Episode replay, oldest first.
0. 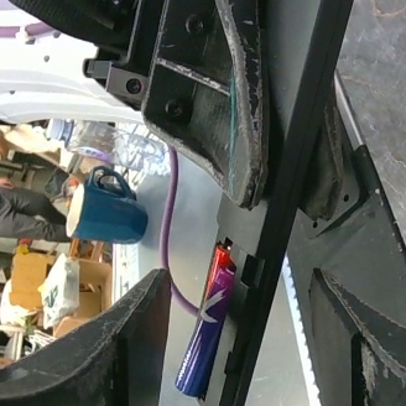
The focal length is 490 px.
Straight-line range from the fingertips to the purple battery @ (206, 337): 2.0 cm.
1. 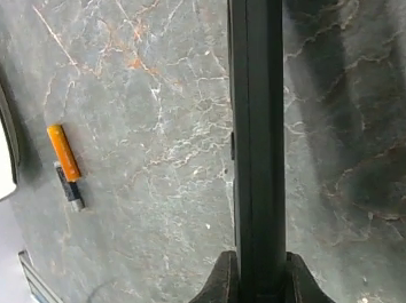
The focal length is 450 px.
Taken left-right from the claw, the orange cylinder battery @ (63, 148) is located 15.0 cm to the left.
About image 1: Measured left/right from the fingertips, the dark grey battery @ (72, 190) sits 15.3 cm to the left.
